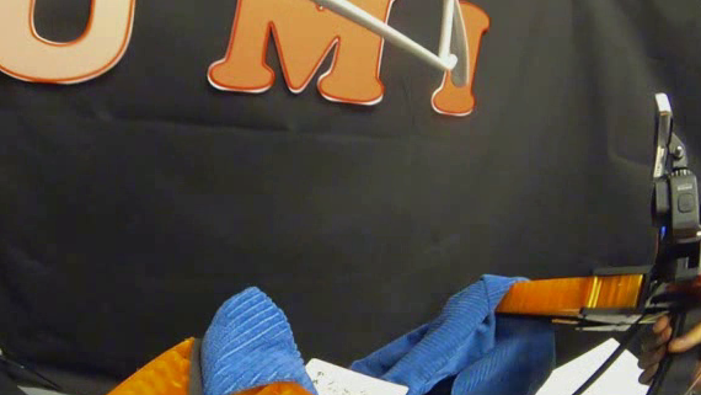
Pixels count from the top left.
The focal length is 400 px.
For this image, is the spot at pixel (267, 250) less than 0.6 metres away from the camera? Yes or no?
no
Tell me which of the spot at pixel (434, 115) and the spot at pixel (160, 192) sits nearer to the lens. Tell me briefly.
The spot at pixel (160, 192) is nearer.
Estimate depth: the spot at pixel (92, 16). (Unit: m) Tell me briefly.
I'd say 0.449 metres.
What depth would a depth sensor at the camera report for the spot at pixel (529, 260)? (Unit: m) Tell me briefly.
I'd estimate 1.112 metres.
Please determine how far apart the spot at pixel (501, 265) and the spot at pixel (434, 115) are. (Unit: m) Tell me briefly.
I'd say 0.570 metres.
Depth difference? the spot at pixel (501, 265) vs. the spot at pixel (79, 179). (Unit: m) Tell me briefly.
Depth difference is 0.504 metres.
